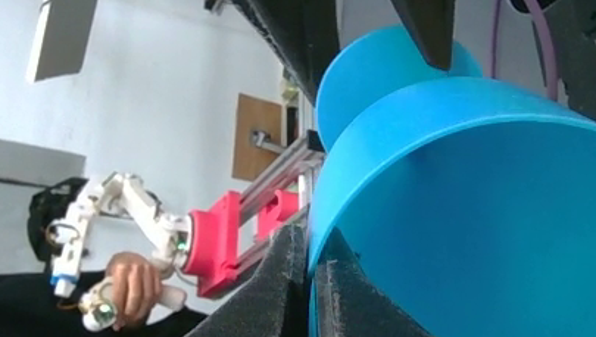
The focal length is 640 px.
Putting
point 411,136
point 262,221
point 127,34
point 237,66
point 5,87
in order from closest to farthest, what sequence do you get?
point 411,136 → point 262,221 → point 5,87 → point 127,34 → point 237,66

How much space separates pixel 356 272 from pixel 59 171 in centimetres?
271.7

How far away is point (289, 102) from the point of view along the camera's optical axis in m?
3.101

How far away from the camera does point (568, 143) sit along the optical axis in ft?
0.484

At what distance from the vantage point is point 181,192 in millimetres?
2732

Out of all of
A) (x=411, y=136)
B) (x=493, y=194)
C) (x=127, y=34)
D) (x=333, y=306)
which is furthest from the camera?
(x=127, y=34)

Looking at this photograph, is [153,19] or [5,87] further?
[153,19]

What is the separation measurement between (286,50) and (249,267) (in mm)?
763

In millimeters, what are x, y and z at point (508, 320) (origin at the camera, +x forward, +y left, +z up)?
(164, -55, -39)

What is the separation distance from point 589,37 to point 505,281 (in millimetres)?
373

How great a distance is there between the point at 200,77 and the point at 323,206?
2913mm

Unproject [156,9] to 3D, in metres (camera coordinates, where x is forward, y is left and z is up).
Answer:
(2.991, 0.655, 0.738)

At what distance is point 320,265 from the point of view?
115 millimetres

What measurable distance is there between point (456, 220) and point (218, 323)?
9.7 cm

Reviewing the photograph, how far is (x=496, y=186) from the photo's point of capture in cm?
16.4

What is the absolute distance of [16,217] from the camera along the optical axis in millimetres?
2639

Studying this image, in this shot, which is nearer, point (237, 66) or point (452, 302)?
point (452, 302)

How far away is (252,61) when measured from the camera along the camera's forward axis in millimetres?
3137

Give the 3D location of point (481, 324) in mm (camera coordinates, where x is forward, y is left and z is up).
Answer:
(166, -48, -41)

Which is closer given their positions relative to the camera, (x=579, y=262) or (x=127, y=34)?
(x=579, y=262)

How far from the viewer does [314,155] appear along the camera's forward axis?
34.04 inches

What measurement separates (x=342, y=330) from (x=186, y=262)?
99.7 cm

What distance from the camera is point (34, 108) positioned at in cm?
256.5
